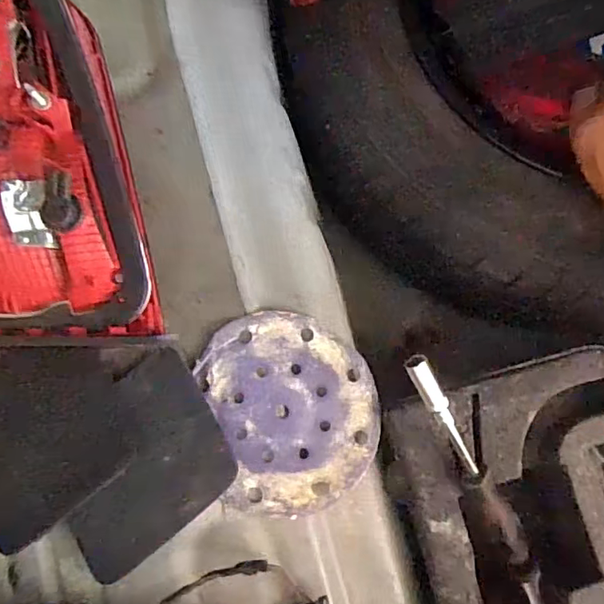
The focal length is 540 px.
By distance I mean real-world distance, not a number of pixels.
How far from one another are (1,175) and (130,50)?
0.169m

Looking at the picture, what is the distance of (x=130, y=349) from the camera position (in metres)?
0.379

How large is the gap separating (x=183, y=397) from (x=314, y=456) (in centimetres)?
10.1

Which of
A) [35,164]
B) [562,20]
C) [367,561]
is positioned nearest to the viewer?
[35,164]

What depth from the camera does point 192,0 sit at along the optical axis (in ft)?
1.481

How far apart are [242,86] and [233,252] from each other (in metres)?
0.141

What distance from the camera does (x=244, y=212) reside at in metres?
0.417

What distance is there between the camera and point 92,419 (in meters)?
0.371

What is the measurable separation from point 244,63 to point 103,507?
35.2 cm

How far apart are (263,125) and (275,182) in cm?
5.0

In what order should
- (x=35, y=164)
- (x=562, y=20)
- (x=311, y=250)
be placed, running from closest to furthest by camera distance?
(x=35, y=164)
(x=311, y=250)
(x=562, y=20)

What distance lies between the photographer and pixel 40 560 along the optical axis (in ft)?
1.200

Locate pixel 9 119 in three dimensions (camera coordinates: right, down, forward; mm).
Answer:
(-167, -104, 327)

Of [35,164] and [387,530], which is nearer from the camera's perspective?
[35,164]

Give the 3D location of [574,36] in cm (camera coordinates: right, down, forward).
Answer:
(29.1, -28.2, 57.7)

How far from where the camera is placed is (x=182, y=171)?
0.411 meters

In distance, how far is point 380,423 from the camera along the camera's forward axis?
394 millimetres

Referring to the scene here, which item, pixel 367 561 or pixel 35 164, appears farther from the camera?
pixel 367 561

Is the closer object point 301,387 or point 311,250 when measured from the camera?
point 301,387

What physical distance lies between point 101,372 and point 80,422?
3.6cm

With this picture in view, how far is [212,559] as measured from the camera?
37.2 centimetres

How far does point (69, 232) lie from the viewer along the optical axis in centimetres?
33.2

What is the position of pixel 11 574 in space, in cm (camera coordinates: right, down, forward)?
(-19.9, 18.8, 37.5)
